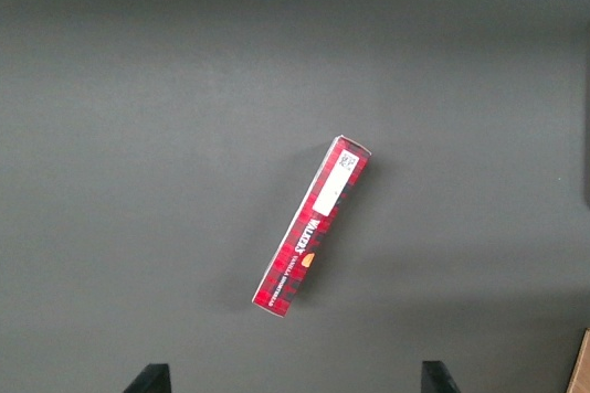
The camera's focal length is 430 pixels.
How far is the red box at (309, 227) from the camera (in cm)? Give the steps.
True size ≈ 21.5 cm
Edge pixels: (265, 309), (355, 142)
Size in the image = √((355 − 265)² + (309 − 142)²) = 190 px
Distance from the camera = focal length × true size / size in the image = 430 × 21.5 / 190 = 48.7 cm
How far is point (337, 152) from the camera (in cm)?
46.4
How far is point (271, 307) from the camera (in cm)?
49.5
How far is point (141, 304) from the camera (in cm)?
57.3
